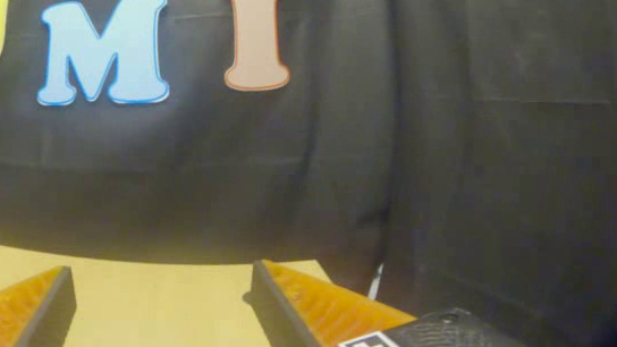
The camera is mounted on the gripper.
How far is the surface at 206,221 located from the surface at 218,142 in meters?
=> Best guess: 0.218 metres.
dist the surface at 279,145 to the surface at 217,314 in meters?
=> About 0.458 metres.
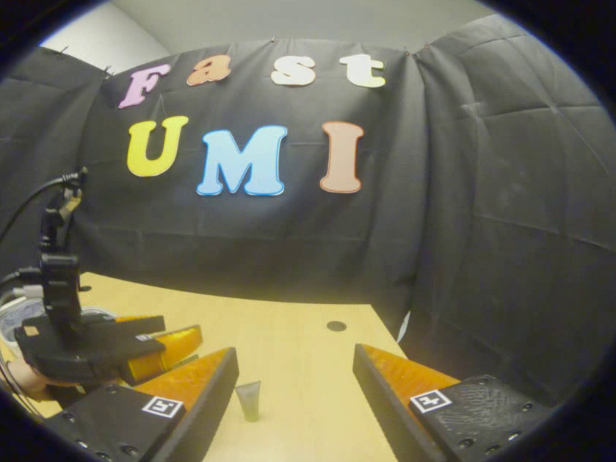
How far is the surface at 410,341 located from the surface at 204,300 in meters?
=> Best guess: 0.794 metres.
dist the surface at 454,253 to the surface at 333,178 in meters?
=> About 0.532 metres.
